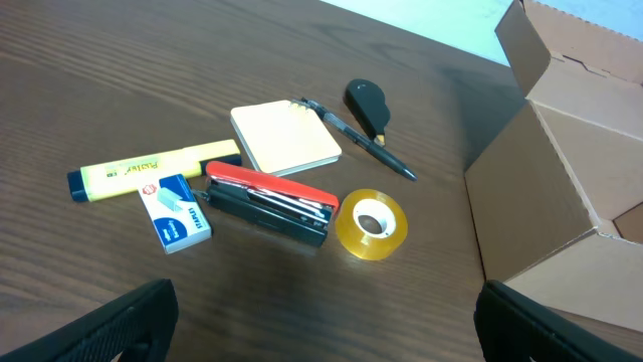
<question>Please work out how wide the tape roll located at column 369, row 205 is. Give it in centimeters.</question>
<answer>About 5.3 centimeters.</answer>
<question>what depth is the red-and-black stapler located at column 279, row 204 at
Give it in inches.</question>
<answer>The depth is 9.5 inches.</answer>
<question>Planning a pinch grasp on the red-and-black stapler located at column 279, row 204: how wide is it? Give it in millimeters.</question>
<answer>About 38 millimeters, judging by the image.</answer>
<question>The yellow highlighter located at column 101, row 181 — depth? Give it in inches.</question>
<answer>Approximately 8.7 inches.</answer>
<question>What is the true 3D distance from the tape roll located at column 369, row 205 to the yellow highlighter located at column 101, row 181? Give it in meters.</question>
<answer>I'd say 0.194 meters.</answer>
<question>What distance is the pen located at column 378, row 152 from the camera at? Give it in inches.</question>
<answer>Close to 12.7 inches.</answer>
